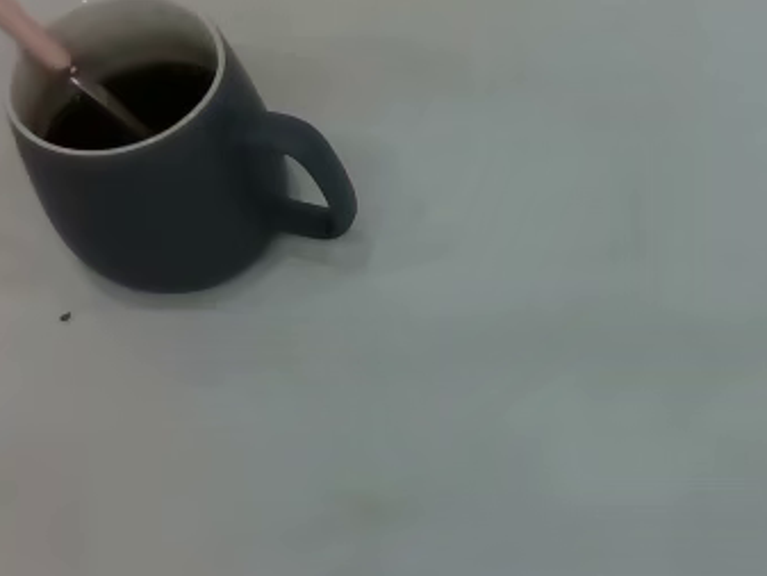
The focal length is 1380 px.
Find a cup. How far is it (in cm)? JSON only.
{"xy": [155, 174], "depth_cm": 51.2}
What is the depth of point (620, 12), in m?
0.640
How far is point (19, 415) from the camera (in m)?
0.539
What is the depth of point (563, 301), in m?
0.562
